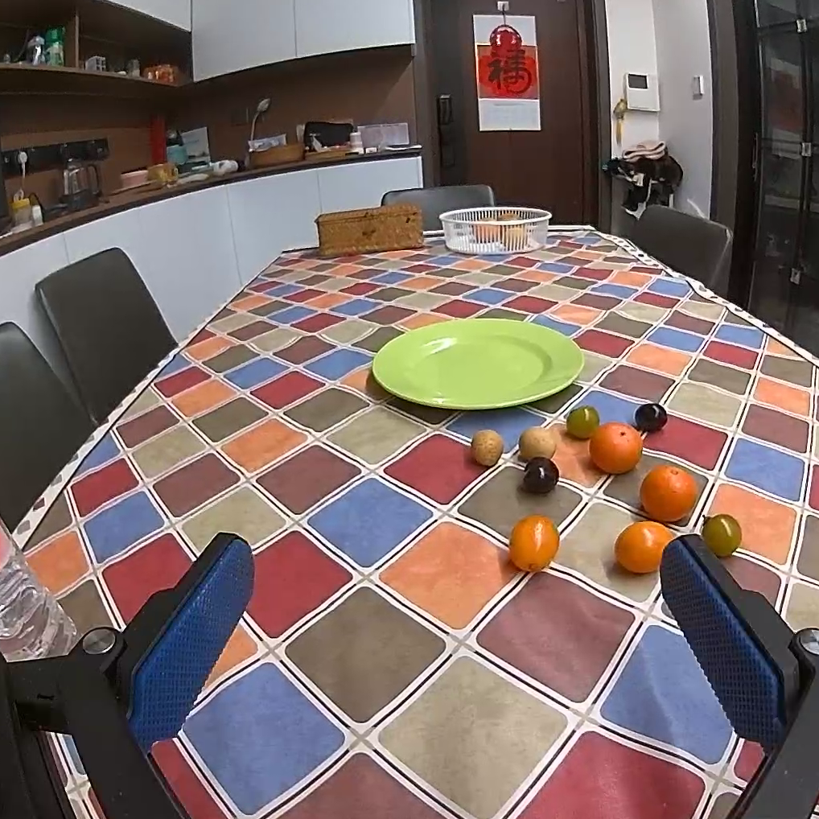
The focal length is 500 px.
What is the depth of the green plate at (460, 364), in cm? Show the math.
Physical size ≈ 21.9 cm
Edges: (372, 364), (582, 364)
Size in pixels = 582 − 372 = 210 px
Distance from the camera = focal length × physical size / size in pixels = 500 × 21.9 / 210 = 52.1 cm
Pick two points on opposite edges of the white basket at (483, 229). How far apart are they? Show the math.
Physical size ≈ 23.5 cm
Edges: (443, 233), (547, 227)
Size in pixels = √((547 − 443)² + (233 − 227)²) = 104 px
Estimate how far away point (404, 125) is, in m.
2.107
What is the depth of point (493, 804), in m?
0.160
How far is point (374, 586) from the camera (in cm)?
28.1
